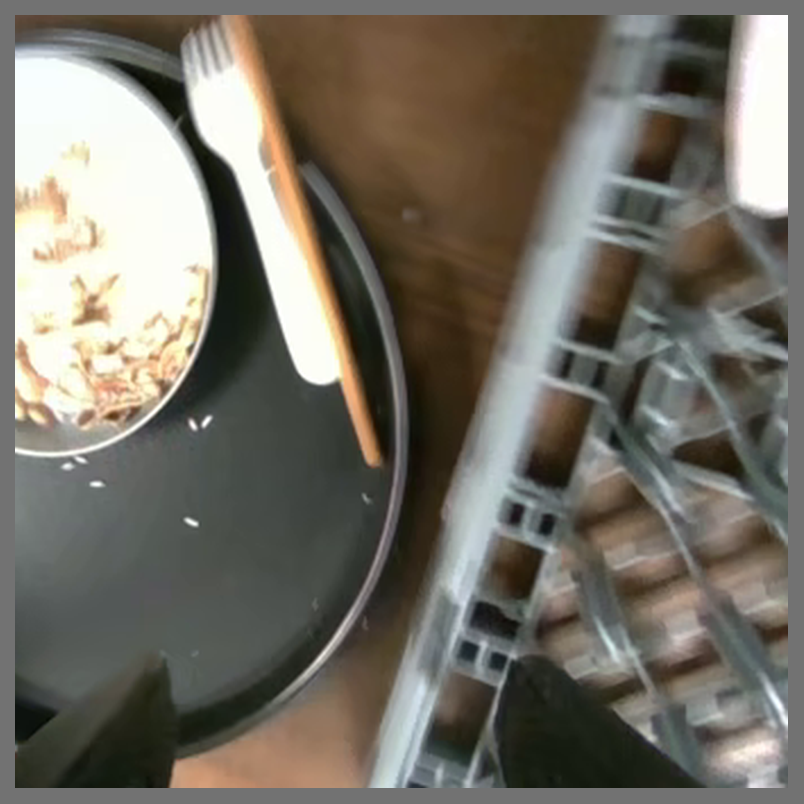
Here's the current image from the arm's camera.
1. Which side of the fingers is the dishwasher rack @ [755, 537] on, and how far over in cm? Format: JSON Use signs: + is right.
{"right_cm": 17.0}
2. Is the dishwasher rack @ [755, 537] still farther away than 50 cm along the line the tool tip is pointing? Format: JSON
{"value": false}
